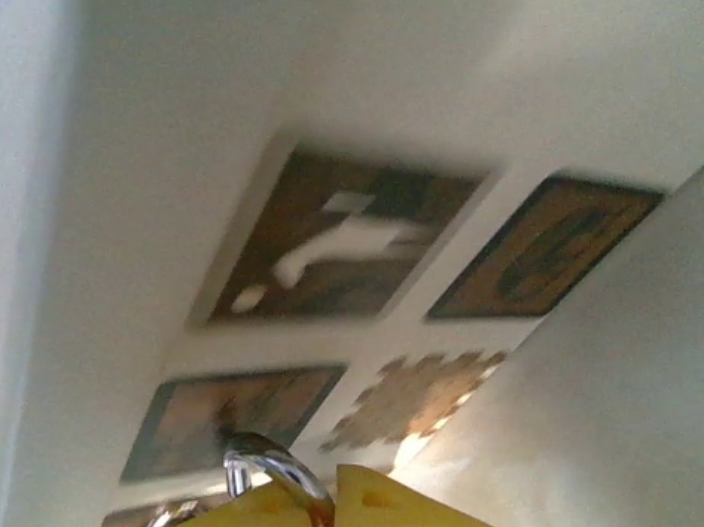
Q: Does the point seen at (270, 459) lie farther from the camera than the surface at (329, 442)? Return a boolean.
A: false
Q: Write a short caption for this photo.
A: Blurry view of pictures on a wall
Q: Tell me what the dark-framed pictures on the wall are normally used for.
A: Decorating a room
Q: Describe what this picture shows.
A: A blurry, tilted view shows several pictures and a brown piece with a notched edge on a pale wall, with a shiny curved metal piece and yellow parts at the bottom edge.
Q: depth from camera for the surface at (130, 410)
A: about 6.6 centimeters
